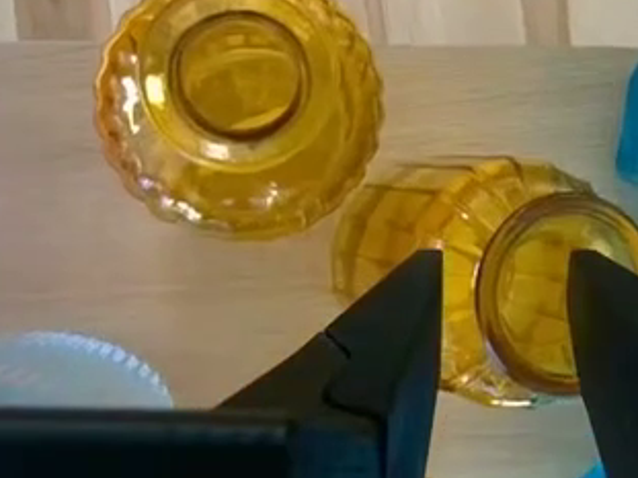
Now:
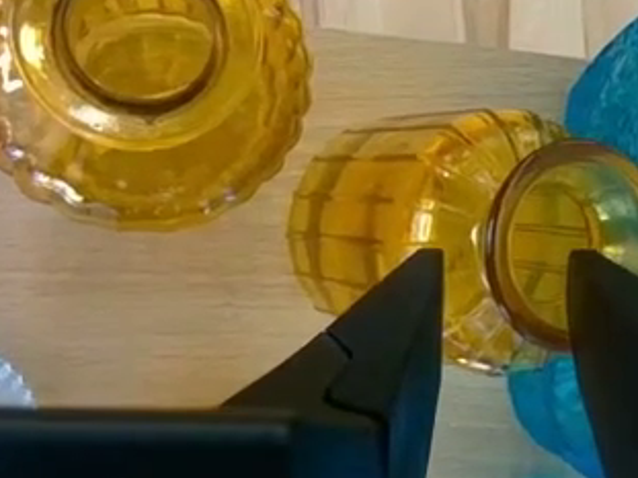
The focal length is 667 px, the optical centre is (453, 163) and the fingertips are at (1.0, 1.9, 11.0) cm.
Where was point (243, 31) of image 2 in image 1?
[321, 63]
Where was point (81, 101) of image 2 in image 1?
[196, 135]
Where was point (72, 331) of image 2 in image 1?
[197, 333]
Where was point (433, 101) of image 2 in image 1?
[497, 103]
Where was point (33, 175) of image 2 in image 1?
[161, 199]
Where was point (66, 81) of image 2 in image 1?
[183, 119]
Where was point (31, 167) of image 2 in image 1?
[159, 193]
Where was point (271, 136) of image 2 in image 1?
[352, 150]
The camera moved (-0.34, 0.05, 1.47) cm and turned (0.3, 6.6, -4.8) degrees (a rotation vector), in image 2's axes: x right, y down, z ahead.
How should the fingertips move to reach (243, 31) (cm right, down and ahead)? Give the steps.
Same point in image 1: (321, 63)
Lens distortion: small
Corrected for the turn = (321, 63) rotated by (-0.3, -6.6, 4.8) degrees = (248, 49)
Parallax in y = 49 - 31 = 18 px
Pixels from centre = 49 - 163 = -114 px
Depth = (focal length × move down - pixels from centre × move ahead) / parallax = (667 × 0.05 - (-114) × 1.47) / 18 = (33.35 - (-167.58)) / 18 = 200.93 / 18 = 11.2 cm
Right of the camera = (x - centre x) × depth / focal length = (243 - 453) × 11.2 / 667 = -3.5 cm
Down from the camera = (y - centre y) × depth / focal length = (31 - 163) × 11.2 / 667 = -2.2 cm
Offset = (right, down, depth) - fingertips = (-3.5, -2.2, 11.2) - (1.0, 1.9, 11.0) = (-4.5, -4.1, 0.2) cm
Between the fingers? no
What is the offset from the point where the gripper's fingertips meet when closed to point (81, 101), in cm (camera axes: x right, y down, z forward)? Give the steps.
Same point in image 1: (196, 135)
Lens distortion: small
Corrected for the turn = (196, 135) rotated by (-0.3, -6.6, 4.8) degrees = (107, 111)
Parallax in x = 107 - 81 = 26 px
Pixels from centre = 107 - 453 = -346 px
Depth = (focal length × move right - pixels from centre × move ahead) / parallax = (667 × (-0.34) - (-346) × 1.47) / 26 = (-226.78 - (-508.62)) / 26 = 281.84 / 26 = 10.8 cm
Right of the camera = (x - centre x) × depth / focal length = (81 - 453) × 10.8 / 667 = -6.0 cm
Down from the camera = (y - centre y) × depth / focal length = (101 - 163) × 10.8 / 667 = -1.0 cm
Offset = (right, down, depth) - fingertips = (-6.0, -1.0, 10.8) - (1.0, 1.9, 11.0) = (-7.0, -2.9, -0.2) cm
Between the fingers? no
